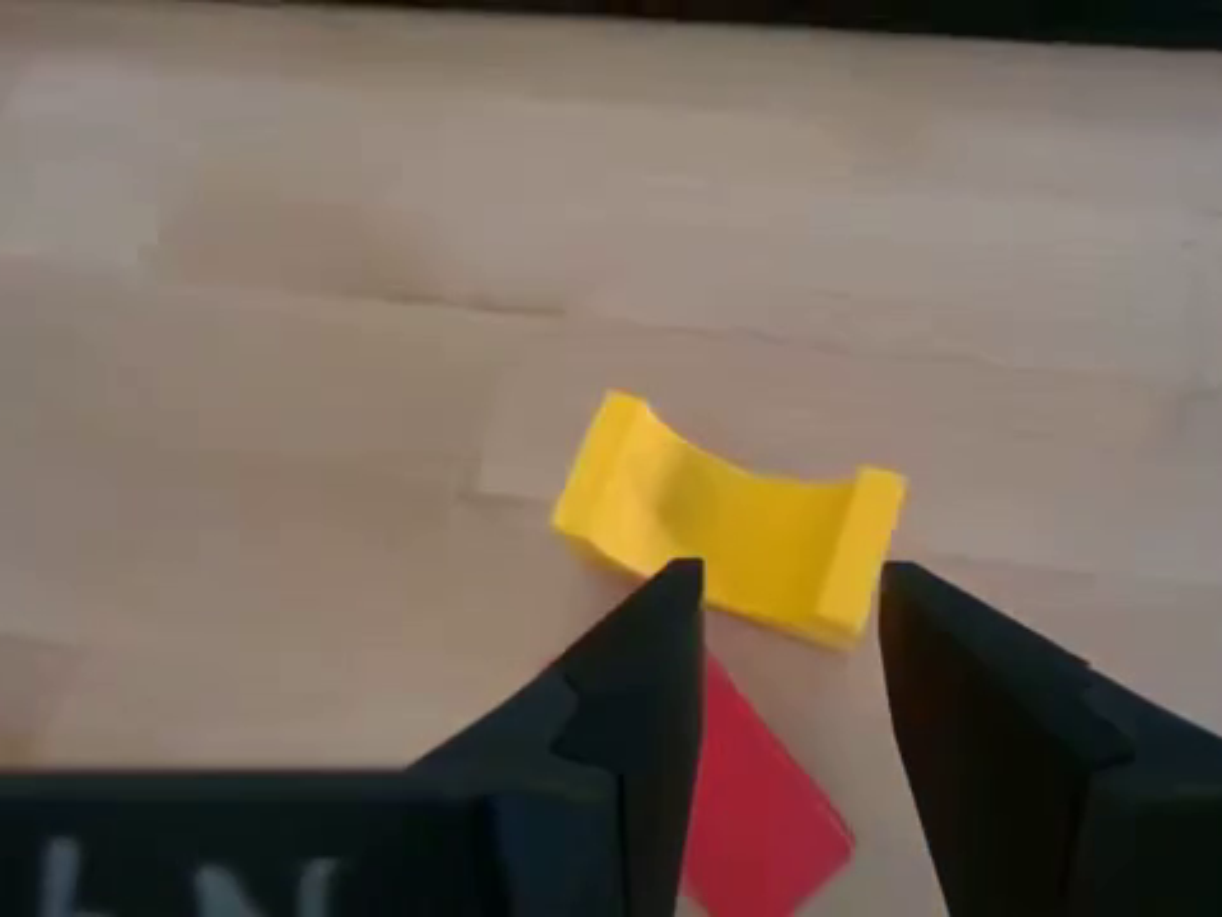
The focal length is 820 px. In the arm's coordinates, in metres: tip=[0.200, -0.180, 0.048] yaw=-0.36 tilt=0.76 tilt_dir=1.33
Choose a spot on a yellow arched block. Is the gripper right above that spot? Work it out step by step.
Yellow arched block: pixel (729, 533)
Where the gripper would land: (815, 660)
Error right in the picture ≈ -0.017 m
Error up in the picture ≈ 0.025 m
Picture right, in the arm's axes = (cos(yaw), sin(yaw)) = (cos(-0.36), sin(-0.36)) = (0.936, -0.352)
Picture up, in the arm's axes = (-sin(yaw), cos(yaw)) = (0.352, 0.936)
Move = error right × picture right + error up × picture up = -0.017 × (0.936, -0.352) + 0.025 × (0.352, 0.936) = (-0.007, 0.029) m
Goal = tip + move = (0.200, -0.180) + (-0.007, 0.029) = (0.193, -0.151) m
Distance to move = √((-0.007)² + 0.029²) = 0.030 m
Lined up (within 0.02 m)? 0.030 ≥ 0.02, so no
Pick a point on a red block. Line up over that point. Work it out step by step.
Red block: pixel (754, 780)
Where the gripper would land: (815, 660)
Error right in the picture ≈ -0.011 m
Error up in the picture ≈ -0.024 m
Picture right, in the arm's axes = (cos(yaw), sin(yaw)) = (cos(-0.36), sin(-0.36)) = (0.936, -0.352)
Picture up, in the arm's axes = (-sin(yaw), cos(yaw)) = (0.352, 0.936)
Move = error right × picture right + error up × picture up = -0.011 × (0.936, -0.352) + (-0.024) × (0.352, 0.936) = (-0.019, -0.019) m
Goal = tip + move = (0.200, -0.180) + (-0.019, -0.019) = (0.181, -0.199) m
Distance to move = √((-0.019)² + (-0.019)²) = 0.027 m
Lined up to begin with (within 0.02 m)? 0.027 ≥ 0.02, so no
